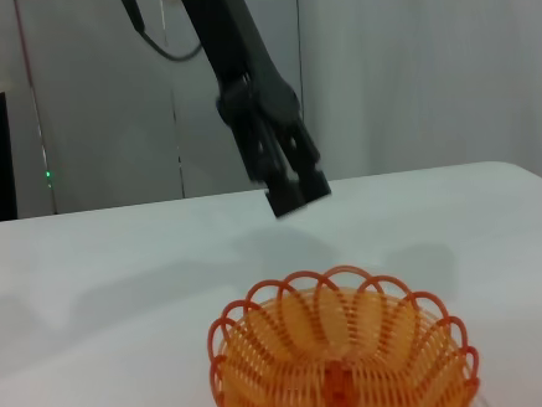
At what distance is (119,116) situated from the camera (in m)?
1.872

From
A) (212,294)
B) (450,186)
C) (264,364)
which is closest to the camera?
(264,364)

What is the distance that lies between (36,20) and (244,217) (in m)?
1.248

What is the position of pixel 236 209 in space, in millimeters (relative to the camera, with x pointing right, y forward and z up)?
(-34, 735, -5)

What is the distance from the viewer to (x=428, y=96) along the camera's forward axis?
119.3 centimetres

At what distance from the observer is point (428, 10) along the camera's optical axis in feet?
3.794

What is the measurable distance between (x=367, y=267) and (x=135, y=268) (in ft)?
0.623

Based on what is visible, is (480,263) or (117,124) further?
(117,124)

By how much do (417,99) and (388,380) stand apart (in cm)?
86.2

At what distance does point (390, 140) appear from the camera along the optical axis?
138.7 cm

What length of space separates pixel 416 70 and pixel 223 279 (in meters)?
0.746

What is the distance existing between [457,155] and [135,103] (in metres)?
0.981

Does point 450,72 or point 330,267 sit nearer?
point 330,267

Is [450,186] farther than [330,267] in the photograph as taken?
Yes

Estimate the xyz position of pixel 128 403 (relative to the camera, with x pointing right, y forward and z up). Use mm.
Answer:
(-84, 447, -118)

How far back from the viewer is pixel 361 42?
1458mm

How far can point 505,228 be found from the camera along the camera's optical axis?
26.61 inches

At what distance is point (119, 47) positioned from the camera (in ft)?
5.944

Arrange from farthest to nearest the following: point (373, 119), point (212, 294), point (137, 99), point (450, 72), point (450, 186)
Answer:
point (137, 99), point (373, 119), point (450, 72), point (450, 186), point (212, 294)

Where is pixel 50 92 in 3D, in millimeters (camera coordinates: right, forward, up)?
(-533, 1826, 268)

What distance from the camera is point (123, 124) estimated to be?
1.882 m

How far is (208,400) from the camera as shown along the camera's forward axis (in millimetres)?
447

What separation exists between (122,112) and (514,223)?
4.418ft
